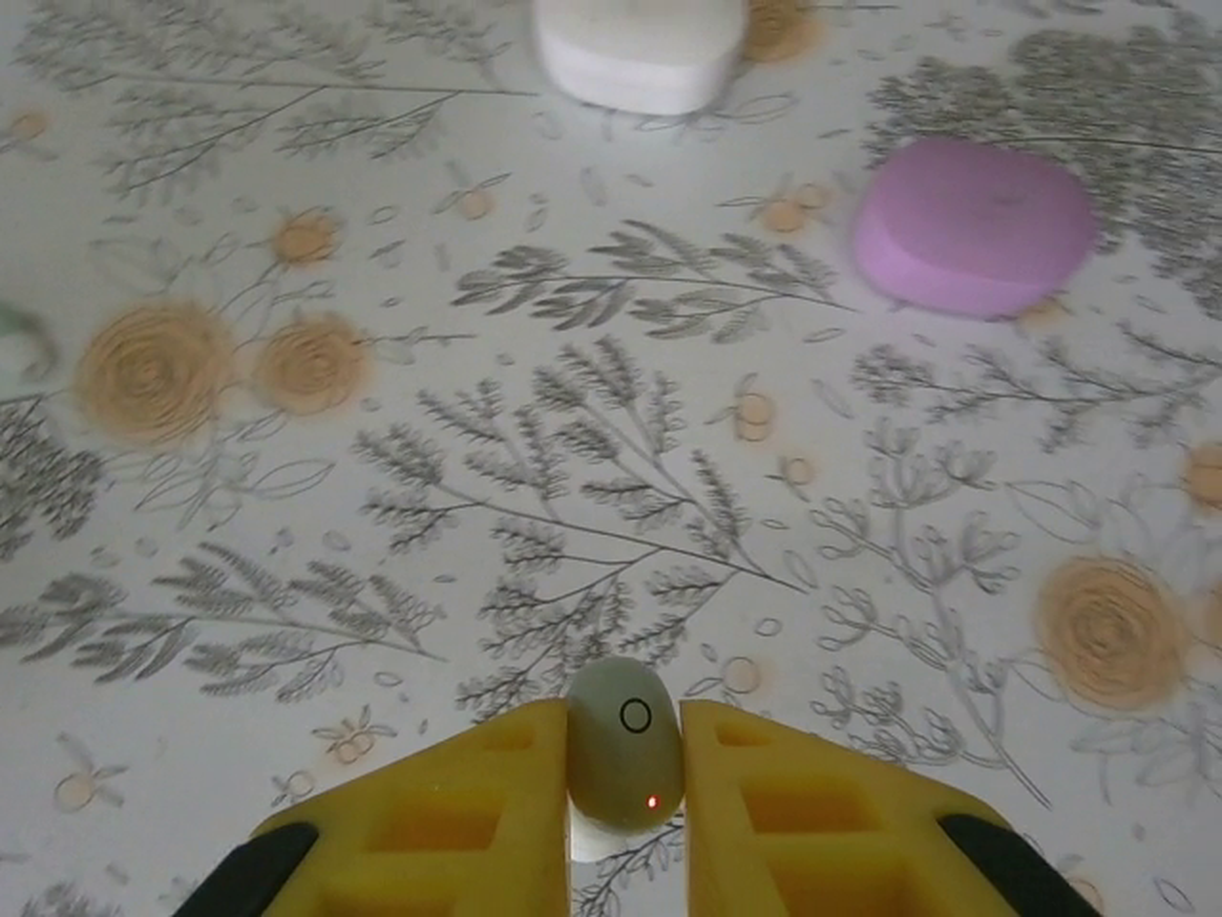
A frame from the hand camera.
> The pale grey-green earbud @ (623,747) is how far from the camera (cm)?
About 8.9 centimetres.
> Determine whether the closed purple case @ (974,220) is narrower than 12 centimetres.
Yes.
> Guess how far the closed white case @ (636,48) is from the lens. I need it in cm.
About 20.1 centimetres.
